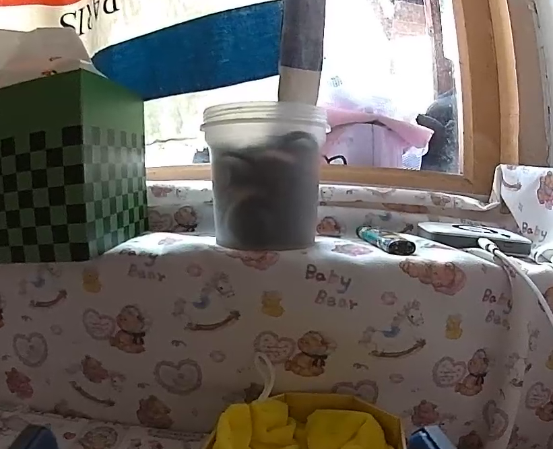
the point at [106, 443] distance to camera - 26.1 cm.
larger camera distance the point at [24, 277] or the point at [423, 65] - The point at [423, 65].
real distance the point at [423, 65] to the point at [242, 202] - 33.1 cm.
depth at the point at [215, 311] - 28.0 cm.
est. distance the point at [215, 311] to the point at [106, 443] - 13.6 cm.
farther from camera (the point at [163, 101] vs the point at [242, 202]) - The point at [163, 101].
